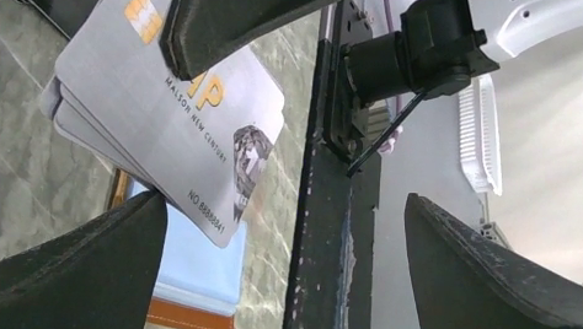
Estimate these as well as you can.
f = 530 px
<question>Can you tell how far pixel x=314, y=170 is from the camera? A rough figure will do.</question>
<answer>18 in.</answer>
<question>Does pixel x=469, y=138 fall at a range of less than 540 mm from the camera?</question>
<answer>No.</answer>
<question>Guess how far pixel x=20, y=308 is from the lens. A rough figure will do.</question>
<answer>3 in.</answer>
